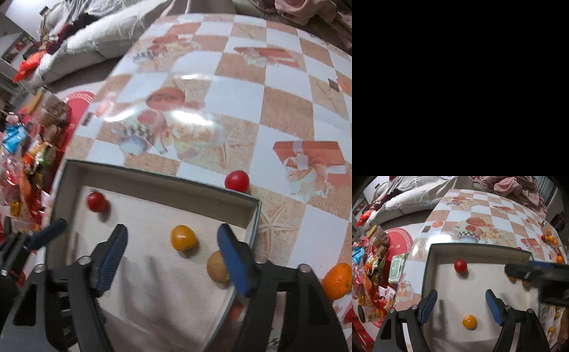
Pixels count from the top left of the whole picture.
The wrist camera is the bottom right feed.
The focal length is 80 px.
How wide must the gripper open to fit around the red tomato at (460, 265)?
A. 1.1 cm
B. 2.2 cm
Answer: B
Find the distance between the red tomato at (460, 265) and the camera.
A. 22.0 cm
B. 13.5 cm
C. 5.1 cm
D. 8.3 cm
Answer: B
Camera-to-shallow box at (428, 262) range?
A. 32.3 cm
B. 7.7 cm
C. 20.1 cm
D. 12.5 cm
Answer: D
